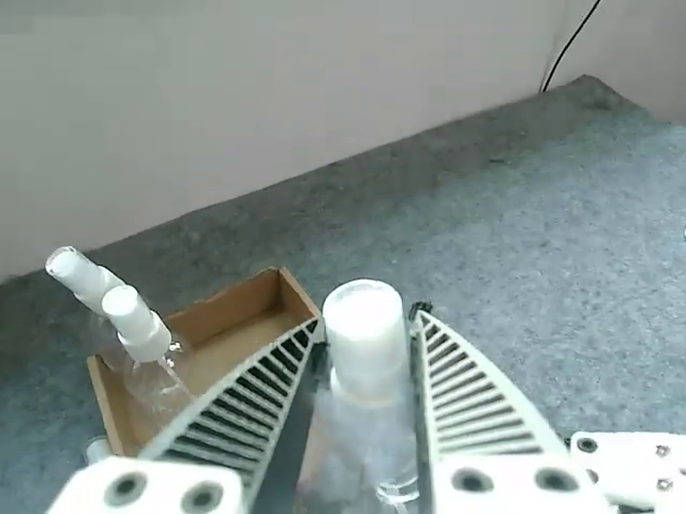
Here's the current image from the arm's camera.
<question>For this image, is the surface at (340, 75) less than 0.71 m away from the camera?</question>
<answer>Yes.</answer>
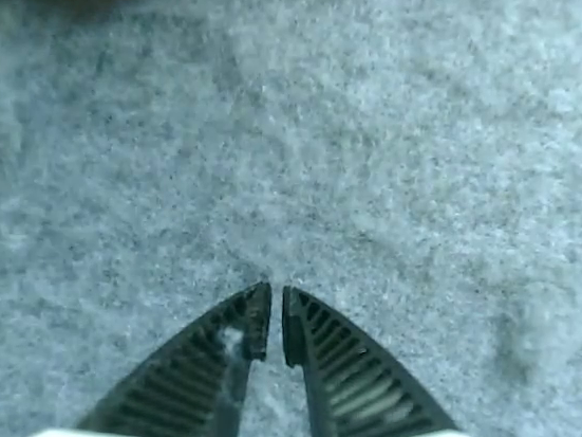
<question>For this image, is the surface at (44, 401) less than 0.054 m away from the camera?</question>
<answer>No.</answer>
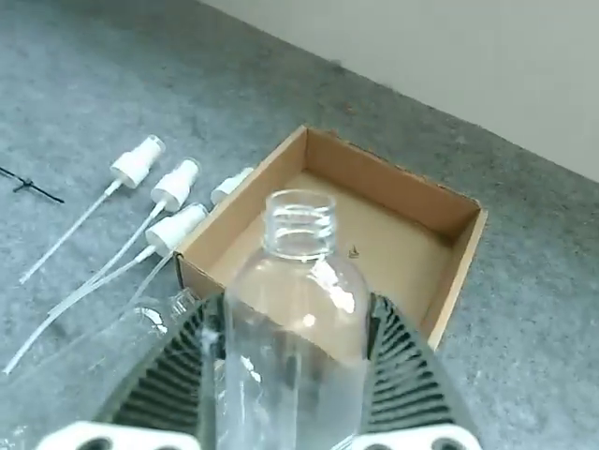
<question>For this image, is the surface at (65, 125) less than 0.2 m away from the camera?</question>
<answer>No.</answer>
